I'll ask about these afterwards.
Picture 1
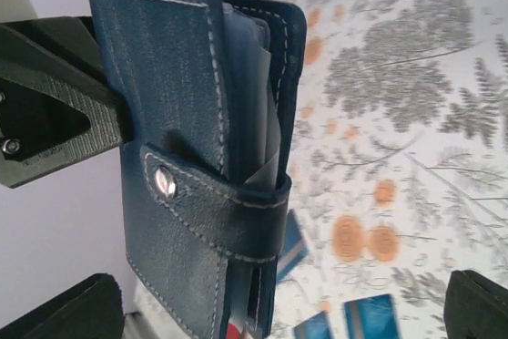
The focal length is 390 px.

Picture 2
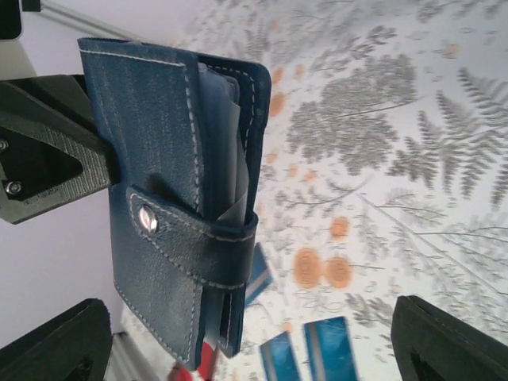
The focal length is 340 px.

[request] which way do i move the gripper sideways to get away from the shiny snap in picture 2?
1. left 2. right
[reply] 2
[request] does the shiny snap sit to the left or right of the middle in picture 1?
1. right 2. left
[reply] 2
